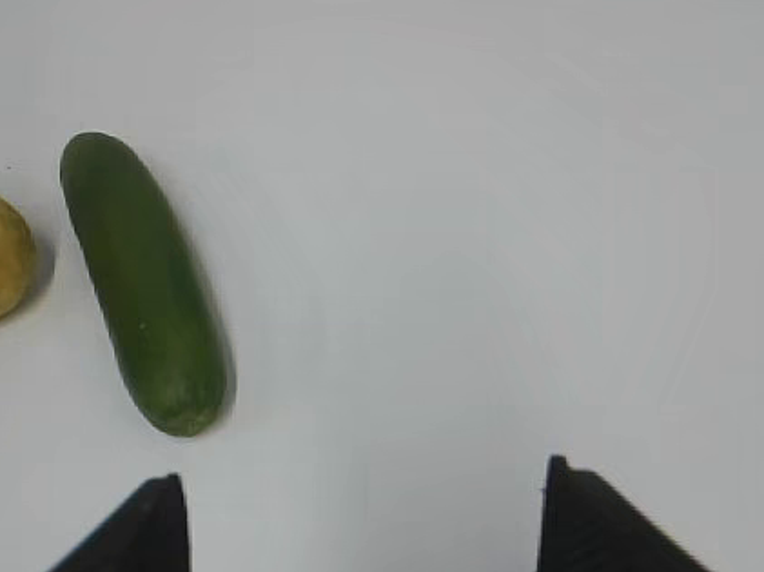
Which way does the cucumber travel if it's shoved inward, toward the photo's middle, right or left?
Right.
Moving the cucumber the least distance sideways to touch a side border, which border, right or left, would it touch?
Left.
